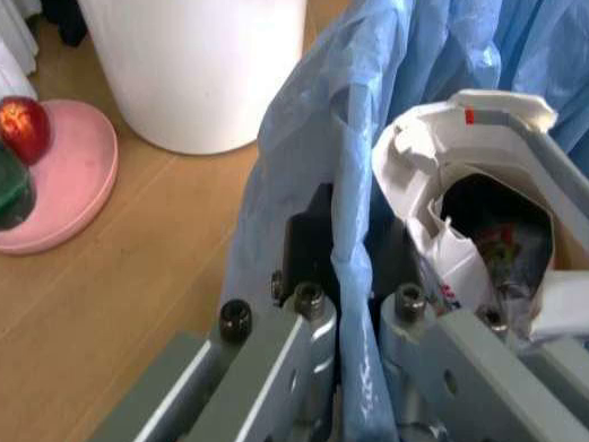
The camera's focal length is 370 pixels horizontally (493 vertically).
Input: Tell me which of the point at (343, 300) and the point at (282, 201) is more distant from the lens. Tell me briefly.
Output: The point at (282, 201) is deeper.
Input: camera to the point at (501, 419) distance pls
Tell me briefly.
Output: It's roughly 6.3 cm from the lens.
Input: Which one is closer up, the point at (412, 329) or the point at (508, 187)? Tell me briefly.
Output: The point at (412, 329) is the nearer one.
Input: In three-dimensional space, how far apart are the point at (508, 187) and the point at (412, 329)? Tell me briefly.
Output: My estimate is 8.5 cm.
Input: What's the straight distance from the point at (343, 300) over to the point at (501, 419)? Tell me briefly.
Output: About 4.0 cm.
